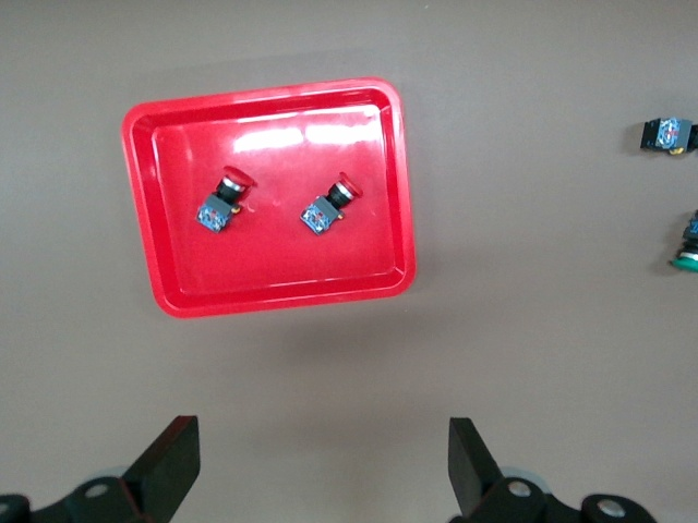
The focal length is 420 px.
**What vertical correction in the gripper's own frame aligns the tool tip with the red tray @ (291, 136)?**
19.0 cm up

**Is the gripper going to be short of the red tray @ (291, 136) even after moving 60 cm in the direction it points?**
no

